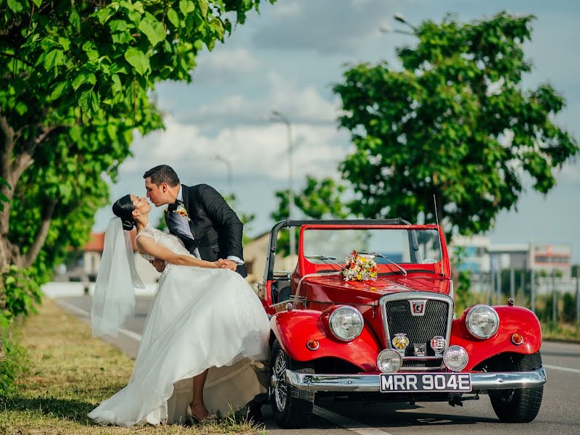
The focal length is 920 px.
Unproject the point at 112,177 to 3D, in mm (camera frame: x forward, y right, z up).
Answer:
(19805, -3830, 866)

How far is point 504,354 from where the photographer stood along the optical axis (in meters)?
7.84

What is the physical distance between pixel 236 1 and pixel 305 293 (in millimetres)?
3240

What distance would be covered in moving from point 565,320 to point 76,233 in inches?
548

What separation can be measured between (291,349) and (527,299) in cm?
1885

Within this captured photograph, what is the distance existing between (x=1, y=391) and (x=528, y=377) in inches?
203

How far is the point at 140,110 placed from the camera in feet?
53.5

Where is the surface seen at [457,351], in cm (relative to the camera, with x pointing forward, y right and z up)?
(748, 137, -109)

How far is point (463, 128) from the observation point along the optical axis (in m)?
23.1

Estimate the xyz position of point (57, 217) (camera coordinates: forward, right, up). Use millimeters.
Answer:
(22214, -5608, 9)

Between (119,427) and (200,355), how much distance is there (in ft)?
2.90

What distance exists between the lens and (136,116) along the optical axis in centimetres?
1593

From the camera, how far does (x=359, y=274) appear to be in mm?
8678

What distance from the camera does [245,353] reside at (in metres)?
7.60

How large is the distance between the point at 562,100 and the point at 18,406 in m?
18.5

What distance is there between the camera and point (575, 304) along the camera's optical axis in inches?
935

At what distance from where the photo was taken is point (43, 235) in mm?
20777

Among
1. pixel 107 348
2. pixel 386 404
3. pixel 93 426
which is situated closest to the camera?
pixel 93 426

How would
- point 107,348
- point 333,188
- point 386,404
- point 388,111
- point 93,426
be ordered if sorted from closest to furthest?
point 93,426, point 386,404, point 107,348, point 388,111, point 333,188

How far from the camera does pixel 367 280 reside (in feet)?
28.3

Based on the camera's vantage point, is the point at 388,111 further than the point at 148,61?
Yes

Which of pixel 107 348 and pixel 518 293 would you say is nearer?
pixel 107 348

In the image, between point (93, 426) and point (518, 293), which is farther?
point (518, 293)
